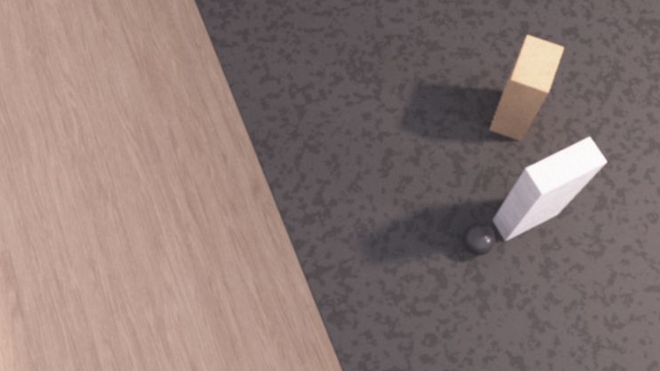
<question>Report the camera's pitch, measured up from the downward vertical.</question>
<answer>About 21°.</answer>
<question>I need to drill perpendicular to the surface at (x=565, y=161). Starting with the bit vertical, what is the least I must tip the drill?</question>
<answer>About 0°.</answer>
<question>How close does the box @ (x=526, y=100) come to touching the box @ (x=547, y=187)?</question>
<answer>About 3.1 inches.</answer>
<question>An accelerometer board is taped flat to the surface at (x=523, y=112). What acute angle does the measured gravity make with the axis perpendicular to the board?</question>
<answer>About 90°.</answer>
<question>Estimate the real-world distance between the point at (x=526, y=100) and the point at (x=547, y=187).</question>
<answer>About 6.2 inches.</answer>
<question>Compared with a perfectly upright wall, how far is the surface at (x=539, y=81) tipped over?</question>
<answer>About 90°.</answer>
